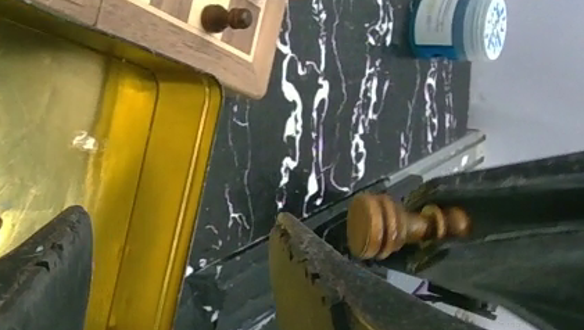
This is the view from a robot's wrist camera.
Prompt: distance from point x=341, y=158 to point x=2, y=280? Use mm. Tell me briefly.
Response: About 456 millimetres apart.

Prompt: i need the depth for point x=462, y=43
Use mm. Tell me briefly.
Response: 585 millimetres, roughly.

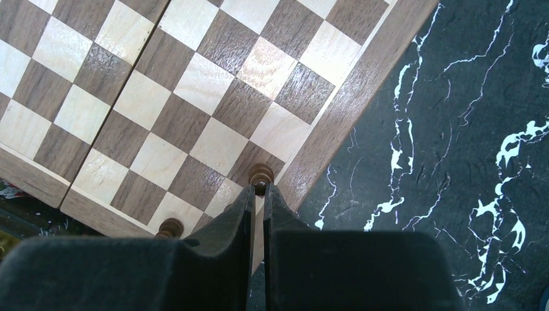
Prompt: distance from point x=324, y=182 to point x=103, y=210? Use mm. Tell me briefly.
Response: About 163 millimetres apart.

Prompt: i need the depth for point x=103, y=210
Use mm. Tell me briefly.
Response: 197 millimetres, roughly.

